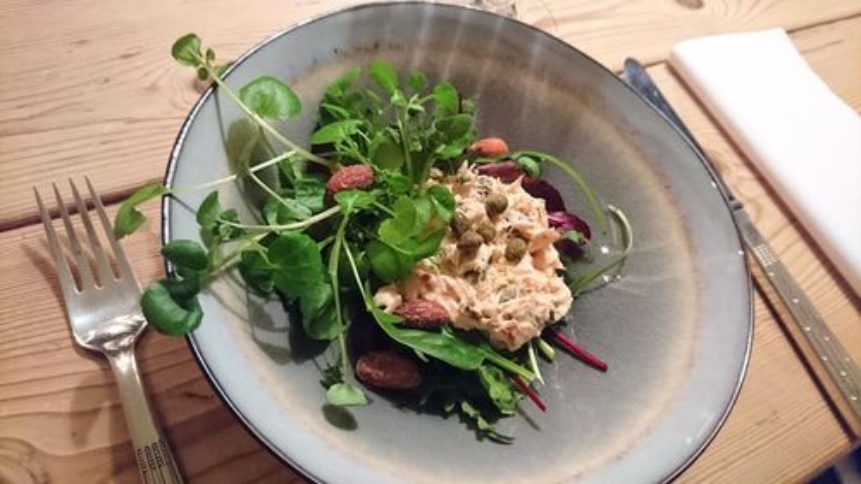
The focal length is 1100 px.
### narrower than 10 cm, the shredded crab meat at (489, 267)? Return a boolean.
true

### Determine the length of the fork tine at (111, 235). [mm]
~46 mm

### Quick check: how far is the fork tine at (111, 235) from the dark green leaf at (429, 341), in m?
~0.137 m

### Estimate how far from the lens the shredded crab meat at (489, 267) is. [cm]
~45.8 cm

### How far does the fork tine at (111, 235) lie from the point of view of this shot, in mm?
~444 mm

